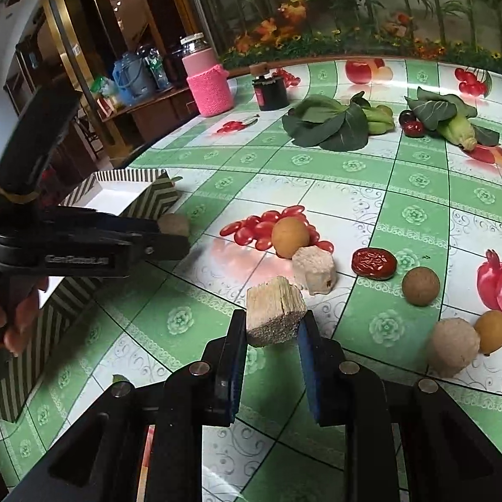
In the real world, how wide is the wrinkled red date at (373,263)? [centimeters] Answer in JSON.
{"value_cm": 1.9}
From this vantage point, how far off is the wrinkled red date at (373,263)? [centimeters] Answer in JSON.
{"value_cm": 14.8}
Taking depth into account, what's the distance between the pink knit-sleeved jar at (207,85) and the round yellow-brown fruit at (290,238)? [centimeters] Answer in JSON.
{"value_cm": 43.9}
